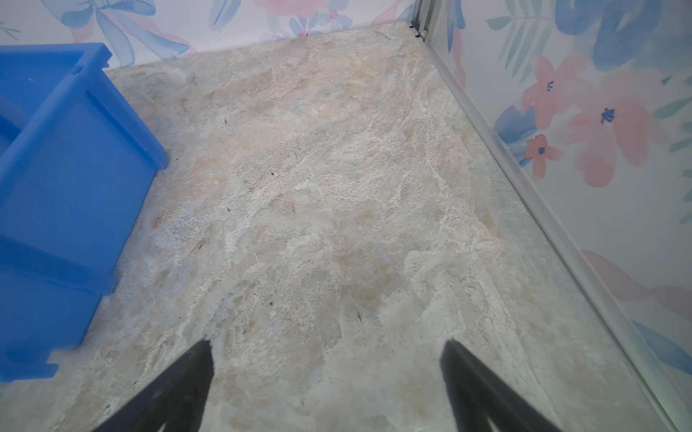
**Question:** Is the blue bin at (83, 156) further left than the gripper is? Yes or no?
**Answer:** yes

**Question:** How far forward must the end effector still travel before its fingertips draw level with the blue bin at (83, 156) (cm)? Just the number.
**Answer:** 13.6

